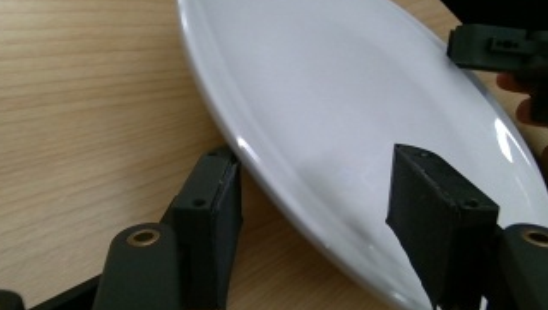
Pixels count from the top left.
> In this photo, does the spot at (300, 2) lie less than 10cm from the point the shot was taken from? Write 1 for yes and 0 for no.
0
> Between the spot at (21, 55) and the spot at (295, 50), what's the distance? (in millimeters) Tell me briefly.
The distance from the spot at (21, 55) to the spot at (295, 50) is 105mm.
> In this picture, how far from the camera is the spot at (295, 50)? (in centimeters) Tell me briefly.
Relative to the camera, the spot at (295, 50) sits at a depth of 17.0cm.
